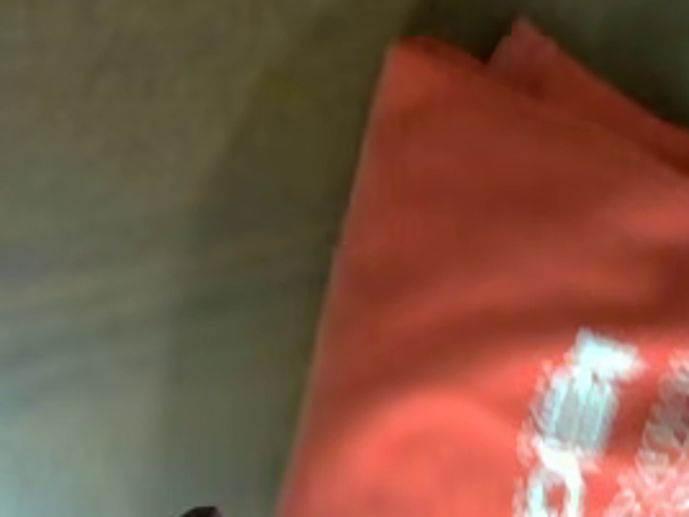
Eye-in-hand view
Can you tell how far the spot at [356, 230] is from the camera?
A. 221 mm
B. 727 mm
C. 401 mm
A
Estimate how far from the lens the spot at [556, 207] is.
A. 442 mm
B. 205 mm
B
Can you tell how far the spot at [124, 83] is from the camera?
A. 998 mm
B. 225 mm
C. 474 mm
B
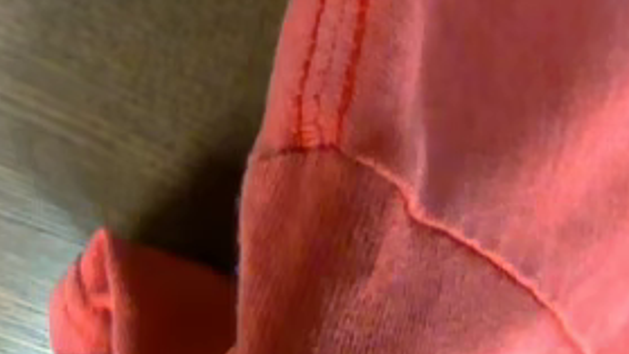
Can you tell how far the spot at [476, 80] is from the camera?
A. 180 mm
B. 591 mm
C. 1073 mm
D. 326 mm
A
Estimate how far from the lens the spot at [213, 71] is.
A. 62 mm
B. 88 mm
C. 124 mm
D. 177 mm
D
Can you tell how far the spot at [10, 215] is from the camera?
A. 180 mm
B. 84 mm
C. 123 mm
A
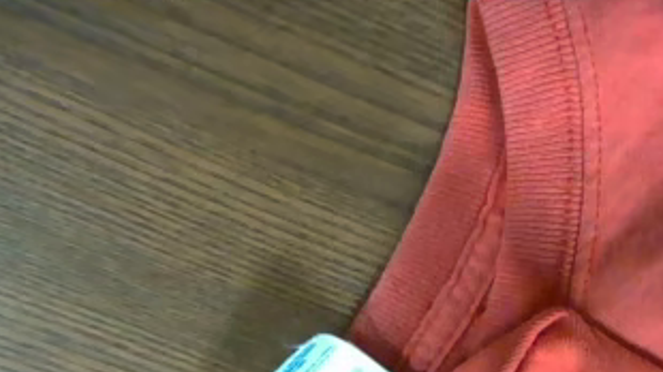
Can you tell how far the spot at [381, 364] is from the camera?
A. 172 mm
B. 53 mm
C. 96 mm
A
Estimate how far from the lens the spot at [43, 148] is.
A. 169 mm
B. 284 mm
A
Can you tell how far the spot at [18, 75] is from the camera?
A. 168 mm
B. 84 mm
A
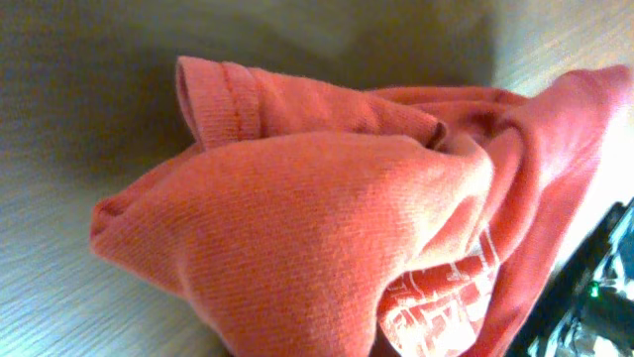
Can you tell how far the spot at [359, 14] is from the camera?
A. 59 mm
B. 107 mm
B
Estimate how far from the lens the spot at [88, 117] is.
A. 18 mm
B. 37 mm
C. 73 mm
C
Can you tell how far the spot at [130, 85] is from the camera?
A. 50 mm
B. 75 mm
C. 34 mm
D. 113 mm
B
